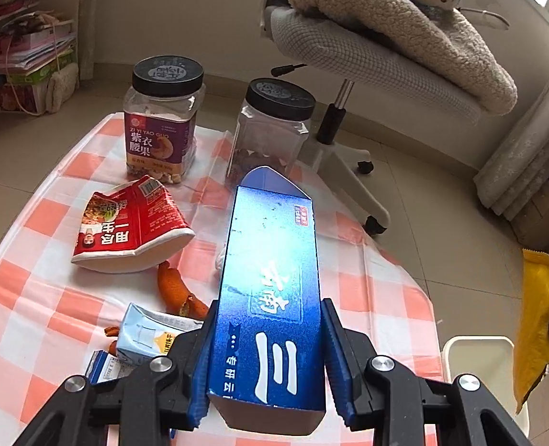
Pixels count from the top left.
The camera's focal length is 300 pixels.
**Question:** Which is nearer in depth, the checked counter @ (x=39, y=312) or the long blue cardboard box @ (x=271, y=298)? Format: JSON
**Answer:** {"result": "long blue cardboard box"}

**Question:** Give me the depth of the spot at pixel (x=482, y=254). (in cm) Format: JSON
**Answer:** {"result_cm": 101.3}

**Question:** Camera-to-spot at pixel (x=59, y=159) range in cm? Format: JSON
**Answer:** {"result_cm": 73.8}

